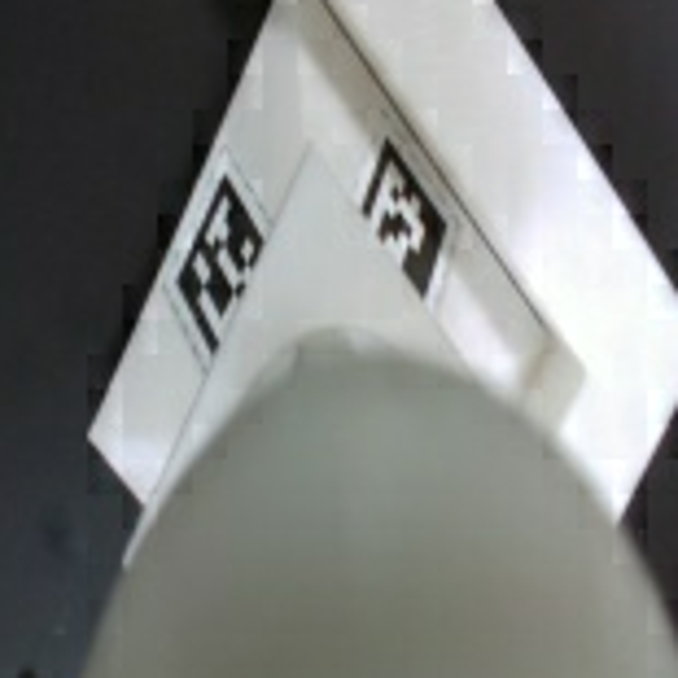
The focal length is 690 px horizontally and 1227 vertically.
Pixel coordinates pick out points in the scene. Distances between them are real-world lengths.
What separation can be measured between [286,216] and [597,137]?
104mm

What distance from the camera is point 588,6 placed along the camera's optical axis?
184 mm

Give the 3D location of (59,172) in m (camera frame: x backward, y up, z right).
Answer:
(-0.178, 0.024, -0.073)

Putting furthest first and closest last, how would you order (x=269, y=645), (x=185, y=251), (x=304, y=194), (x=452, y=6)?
(x=185, y=251) → (x=452, y=6) → (x=304, y=194) → (x=269, y=645)

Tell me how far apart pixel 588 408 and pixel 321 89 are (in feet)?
0.249

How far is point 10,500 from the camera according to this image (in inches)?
7.39

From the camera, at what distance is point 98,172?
0.587ft

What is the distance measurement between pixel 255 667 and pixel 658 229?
163mm

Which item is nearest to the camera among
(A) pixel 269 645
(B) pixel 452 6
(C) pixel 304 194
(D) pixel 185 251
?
(A) pixel 269 645

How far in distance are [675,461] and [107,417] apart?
0.158 metres

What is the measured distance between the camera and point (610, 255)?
16.1cm

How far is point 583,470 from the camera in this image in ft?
0.542

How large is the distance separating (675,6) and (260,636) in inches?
6.56

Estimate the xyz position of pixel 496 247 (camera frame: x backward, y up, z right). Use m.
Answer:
(-0.162, 0.012, 0.036)

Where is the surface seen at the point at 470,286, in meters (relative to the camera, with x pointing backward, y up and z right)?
(-0.177, 0.007, 0.033)

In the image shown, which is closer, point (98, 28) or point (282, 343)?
point (282, 343)

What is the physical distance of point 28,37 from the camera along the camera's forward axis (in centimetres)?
17.3

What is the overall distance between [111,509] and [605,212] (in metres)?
0.134

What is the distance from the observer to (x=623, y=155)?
0.621ft

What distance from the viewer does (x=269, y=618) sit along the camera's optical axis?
0.065m

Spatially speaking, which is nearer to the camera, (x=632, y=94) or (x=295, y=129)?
(x=295, y=129)

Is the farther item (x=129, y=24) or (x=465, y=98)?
(x=129, y=24)

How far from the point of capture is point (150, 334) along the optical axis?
0.174 m
